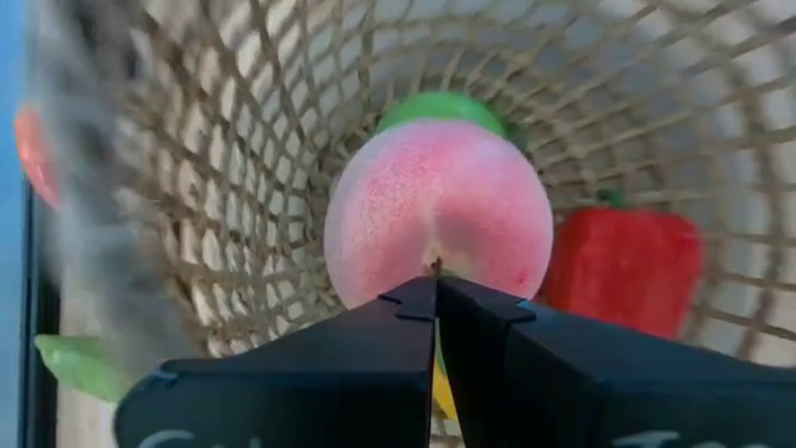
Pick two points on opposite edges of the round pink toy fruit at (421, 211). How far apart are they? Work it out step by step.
True size ≈ 7.0 cm
Opposite edges: (327, 216), (550, 205)
Size in pixels = √((550 − 327)² + (216 − 205)²) = 223 px
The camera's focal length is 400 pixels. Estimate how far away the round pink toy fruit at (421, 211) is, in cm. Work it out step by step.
Distance = focal length × true size ÷ size in pixels = 400 × 7.0 ÷ 223 = 12.6 cm
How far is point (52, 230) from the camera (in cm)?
36.7
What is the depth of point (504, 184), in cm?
12.0
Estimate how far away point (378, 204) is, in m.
0.117
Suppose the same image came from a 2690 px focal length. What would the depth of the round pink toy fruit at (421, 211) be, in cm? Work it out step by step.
Distance = focal length × true size ÷ size in pixels = 2690 × 7.0 ÷ 223 = 84.4 cm
